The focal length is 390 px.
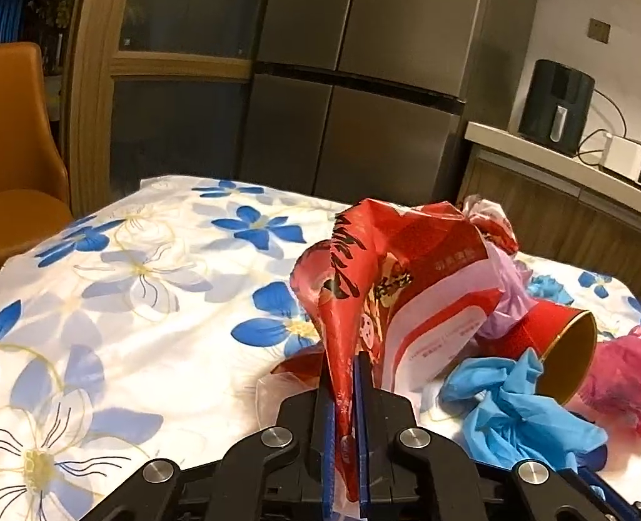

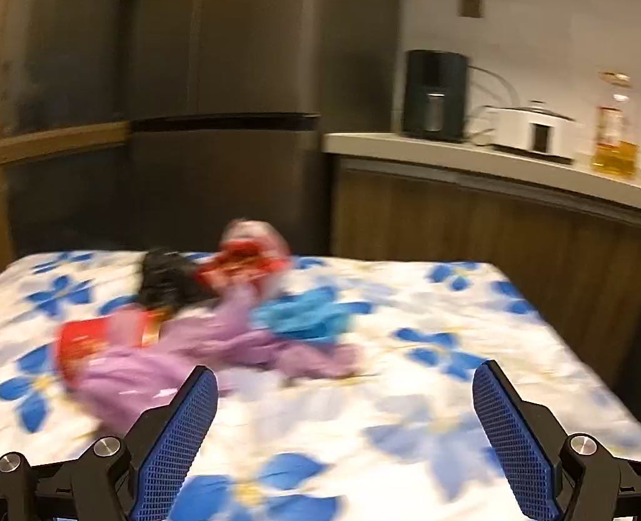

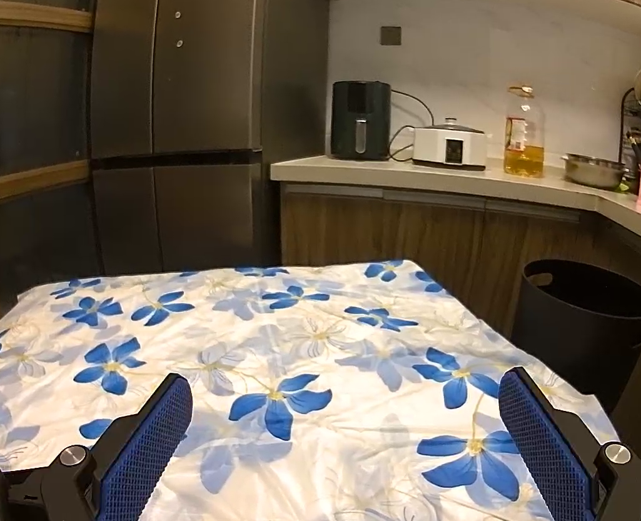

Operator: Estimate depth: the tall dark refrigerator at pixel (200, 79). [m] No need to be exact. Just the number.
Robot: 0.98
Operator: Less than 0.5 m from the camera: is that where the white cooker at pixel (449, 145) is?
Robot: Nope.
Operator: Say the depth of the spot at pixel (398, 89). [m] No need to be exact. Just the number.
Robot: 1.46
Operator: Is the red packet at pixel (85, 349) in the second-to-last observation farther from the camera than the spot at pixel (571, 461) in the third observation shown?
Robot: Yep.
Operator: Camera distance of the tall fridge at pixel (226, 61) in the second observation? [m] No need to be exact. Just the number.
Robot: 0.88
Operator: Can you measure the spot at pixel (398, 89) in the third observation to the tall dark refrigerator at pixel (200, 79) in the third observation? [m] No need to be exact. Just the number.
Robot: 0.84
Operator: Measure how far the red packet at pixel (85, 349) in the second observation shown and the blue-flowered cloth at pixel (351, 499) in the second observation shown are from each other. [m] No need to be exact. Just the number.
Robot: 0.20
